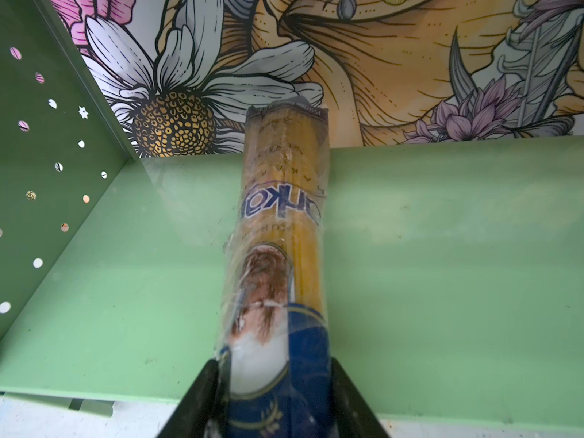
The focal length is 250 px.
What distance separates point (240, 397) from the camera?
7.6 cm.
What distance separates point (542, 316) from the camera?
13.3 cm.
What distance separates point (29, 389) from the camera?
11.1 cm.
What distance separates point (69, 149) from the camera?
17.8 cm.
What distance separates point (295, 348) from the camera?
8.4 cm.
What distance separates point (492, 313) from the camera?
13.4 cm.
